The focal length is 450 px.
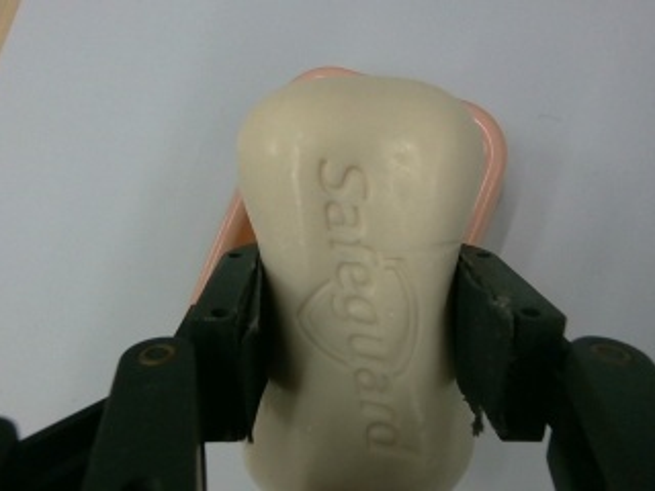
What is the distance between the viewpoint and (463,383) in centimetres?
8.6

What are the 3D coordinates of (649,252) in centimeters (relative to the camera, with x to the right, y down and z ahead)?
(11.3, 0.3, 15.7)

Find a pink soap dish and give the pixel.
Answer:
[494, 168]

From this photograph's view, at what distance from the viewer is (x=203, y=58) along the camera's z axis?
21.9cm

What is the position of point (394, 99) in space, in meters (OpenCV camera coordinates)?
(0.012, -0.027, 0.083)

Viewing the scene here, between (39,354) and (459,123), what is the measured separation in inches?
9.22

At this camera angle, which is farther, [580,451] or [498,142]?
[498,142]

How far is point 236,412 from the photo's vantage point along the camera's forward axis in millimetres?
73

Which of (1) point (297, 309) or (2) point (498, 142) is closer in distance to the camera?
(1) point (297, 309)

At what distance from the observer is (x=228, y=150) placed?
20.8cm

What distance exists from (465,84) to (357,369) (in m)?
0.144

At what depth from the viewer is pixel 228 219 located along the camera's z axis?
0.165 metres

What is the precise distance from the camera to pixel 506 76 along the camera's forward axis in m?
0.178

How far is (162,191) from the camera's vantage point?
21.5cm

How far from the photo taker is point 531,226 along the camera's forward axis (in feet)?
0.553

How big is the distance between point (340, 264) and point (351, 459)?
3.5 cm

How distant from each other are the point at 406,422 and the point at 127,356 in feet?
0.159
